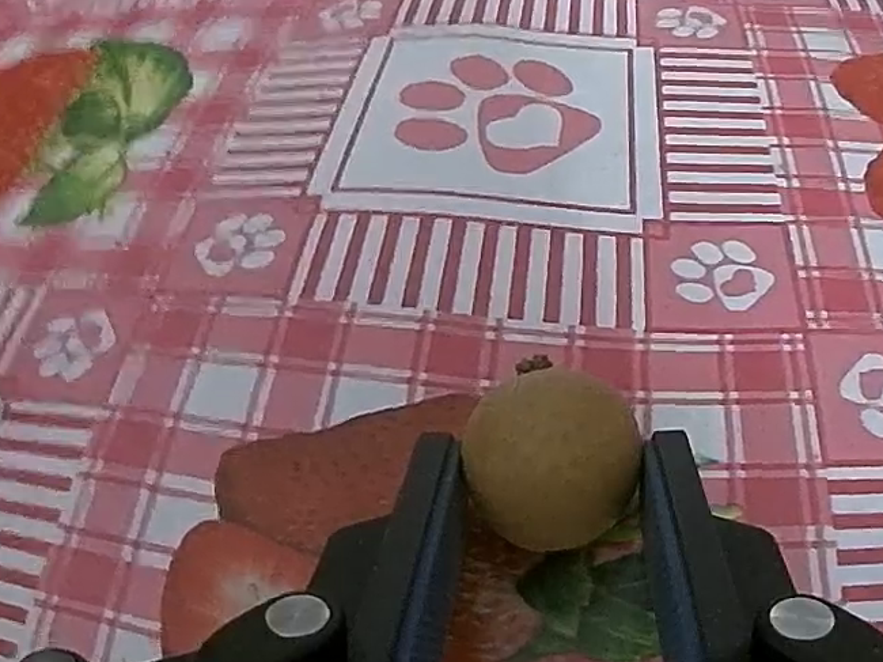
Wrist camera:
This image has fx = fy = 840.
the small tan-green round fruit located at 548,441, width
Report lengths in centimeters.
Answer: 2.5 centimeters
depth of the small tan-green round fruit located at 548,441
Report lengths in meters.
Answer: 0.110 meters
